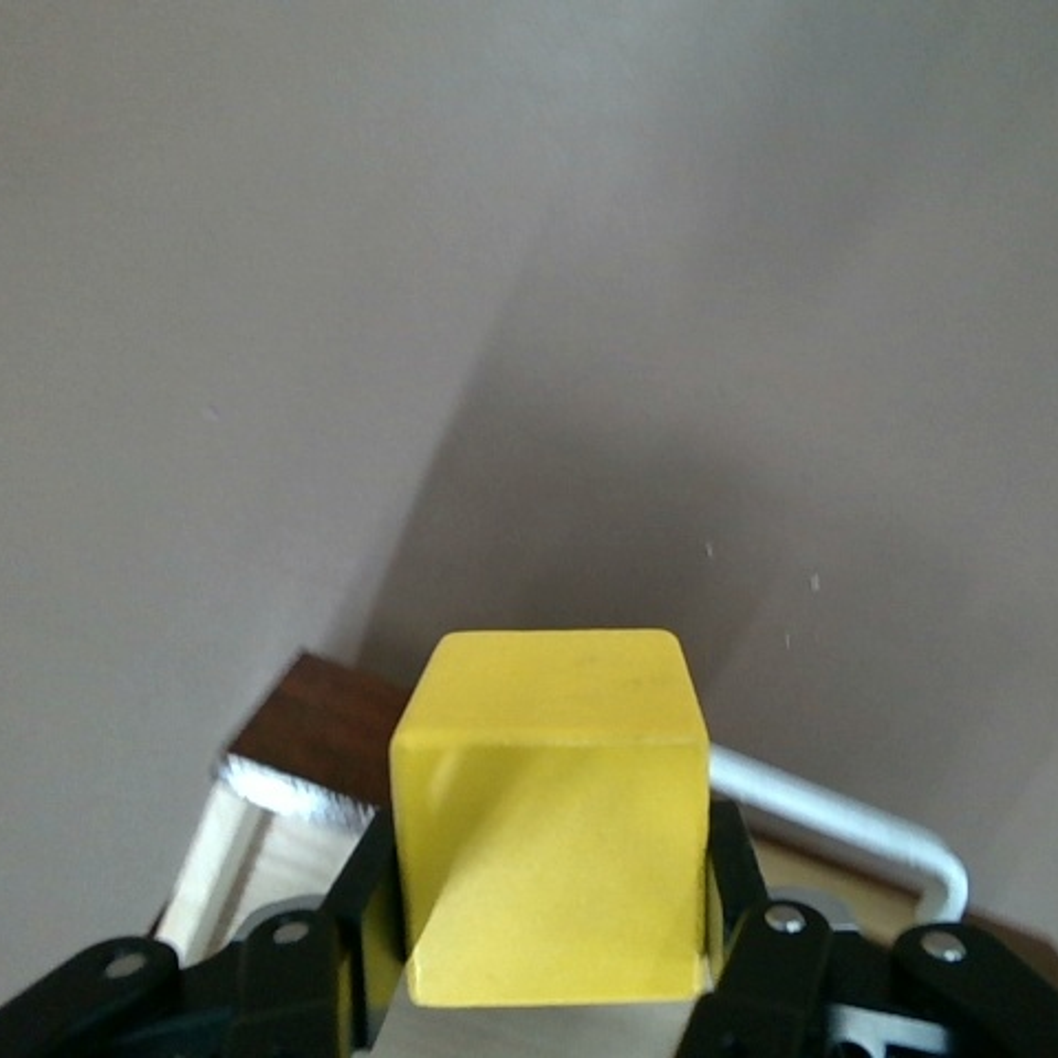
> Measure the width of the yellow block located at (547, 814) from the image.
5.0 centimeters.
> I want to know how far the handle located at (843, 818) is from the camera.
28.0 centimeters.
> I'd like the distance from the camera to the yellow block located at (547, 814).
13.5 centimeters.
